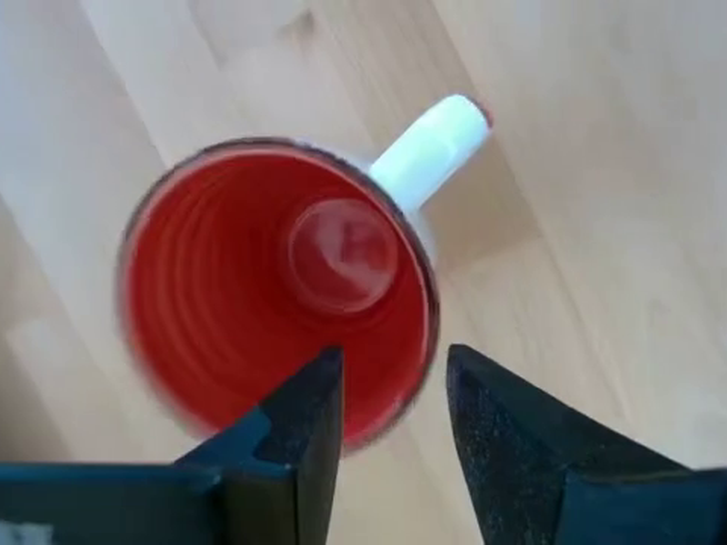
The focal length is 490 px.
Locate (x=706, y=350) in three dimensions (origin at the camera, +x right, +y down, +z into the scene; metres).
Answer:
(0.142, 0.032, 0.205)

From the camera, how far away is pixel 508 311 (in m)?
0.21

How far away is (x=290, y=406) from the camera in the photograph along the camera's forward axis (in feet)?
0.24

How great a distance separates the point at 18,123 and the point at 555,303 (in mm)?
269

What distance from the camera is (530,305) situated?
8.40 inches

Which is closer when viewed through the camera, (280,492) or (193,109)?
(280,492)

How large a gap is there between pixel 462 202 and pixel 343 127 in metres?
0.06

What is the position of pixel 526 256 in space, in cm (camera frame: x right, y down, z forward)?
(6.9, -0.7, 21.0)

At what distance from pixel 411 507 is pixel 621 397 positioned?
0.11 m

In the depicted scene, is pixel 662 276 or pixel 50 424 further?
pixel 50 424

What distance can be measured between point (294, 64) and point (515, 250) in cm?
12.4

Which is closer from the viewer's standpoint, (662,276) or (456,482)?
(662,276)

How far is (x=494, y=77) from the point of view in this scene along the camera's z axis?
199 mm

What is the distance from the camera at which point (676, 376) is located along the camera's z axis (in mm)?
209

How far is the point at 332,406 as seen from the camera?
8.0cm

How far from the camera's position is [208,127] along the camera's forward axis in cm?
22.2

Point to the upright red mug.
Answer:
(276, 295)

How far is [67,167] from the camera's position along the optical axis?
237 millimetres
